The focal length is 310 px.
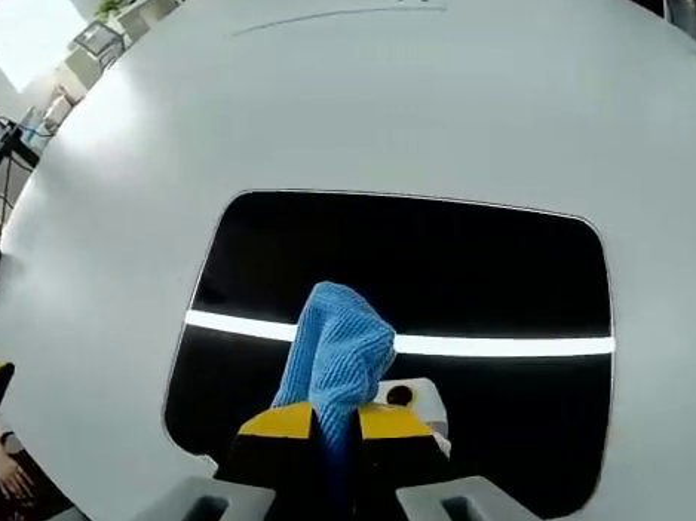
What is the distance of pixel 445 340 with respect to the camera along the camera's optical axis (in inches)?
5.30

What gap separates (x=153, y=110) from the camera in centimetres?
28.9

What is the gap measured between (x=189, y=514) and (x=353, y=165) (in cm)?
19.1

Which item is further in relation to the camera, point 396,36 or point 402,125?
point 396,36

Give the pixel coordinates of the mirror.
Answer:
(417, 275)

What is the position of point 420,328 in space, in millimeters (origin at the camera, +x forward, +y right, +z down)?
(139, 34, 31)

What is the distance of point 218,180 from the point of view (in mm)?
208

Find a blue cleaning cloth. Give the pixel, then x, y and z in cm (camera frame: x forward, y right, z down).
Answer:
(334, 342), at (11.3, -0.5, 3.0)

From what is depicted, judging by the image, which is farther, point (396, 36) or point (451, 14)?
point (451, 14)

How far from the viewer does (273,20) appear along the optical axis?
1.153 feet

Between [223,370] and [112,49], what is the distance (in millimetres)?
3430

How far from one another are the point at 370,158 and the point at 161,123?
0.787 feet

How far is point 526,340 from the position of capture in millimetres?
127

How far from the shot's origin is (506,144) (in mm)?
183

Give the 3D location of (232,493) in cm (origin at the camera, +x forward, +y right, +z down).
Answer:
(4.9, -2.3, 5.0)

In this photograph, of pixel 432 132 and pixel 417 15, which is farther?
pixel 417 15

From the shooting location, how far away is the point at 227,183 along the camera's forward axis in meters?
0.205

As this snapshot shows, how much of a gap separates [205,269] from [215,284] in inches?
0.54

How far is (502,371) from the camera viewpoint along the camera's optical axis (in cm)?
12.4
